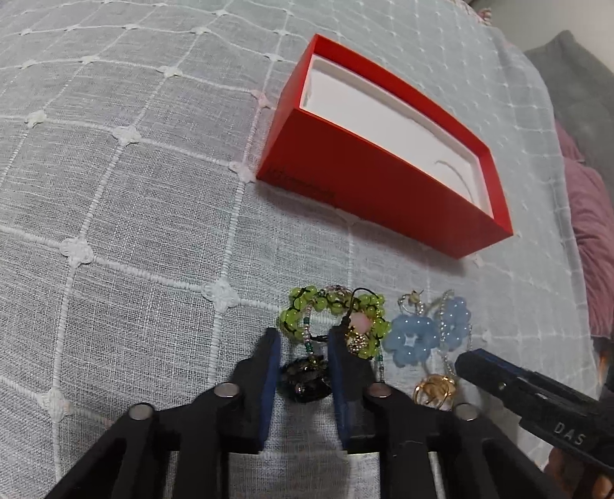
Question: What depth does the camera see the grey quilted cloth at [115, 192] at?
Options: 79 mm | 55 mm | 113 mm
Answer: 113 mm

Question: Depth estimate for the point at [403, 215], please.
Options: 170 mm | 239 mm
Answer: 170 mm

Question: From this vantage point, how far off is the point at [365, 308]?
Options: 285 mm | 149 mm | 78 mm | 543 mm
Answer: 149 mm

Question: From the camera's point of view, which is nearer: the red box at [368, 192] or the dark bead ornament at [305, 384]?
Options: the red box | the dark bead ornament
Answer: the dark bead ornament

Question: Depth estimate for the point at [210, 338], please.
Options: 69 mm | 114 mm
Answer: 114 mm

